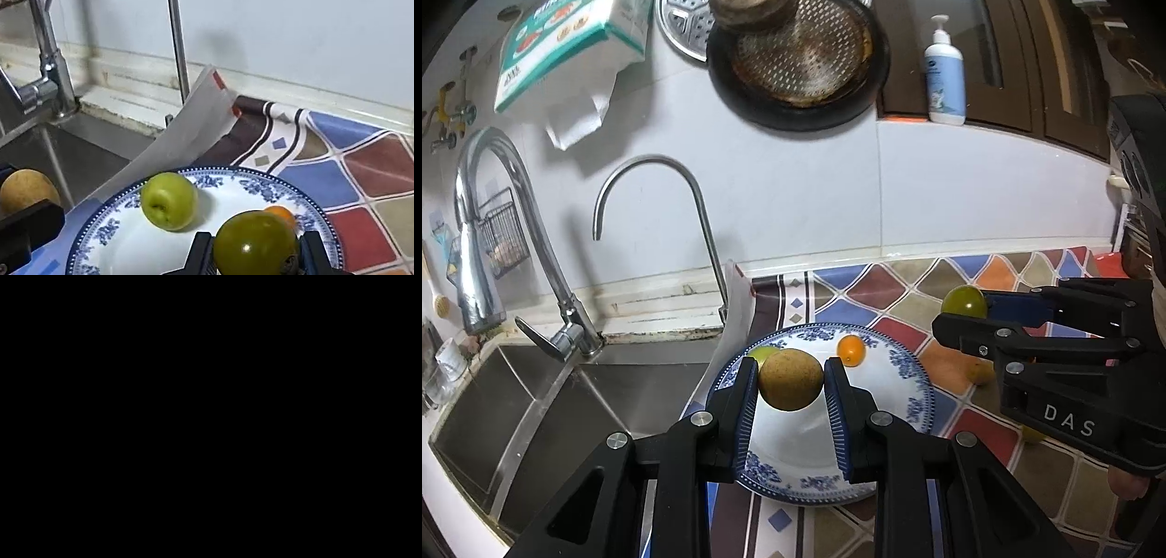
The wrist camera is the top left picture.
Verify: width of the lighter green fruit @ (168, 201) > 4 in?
no

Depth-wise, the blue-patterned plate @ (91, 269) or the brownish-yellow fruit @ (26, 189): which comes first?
the brownish-yellow fruit

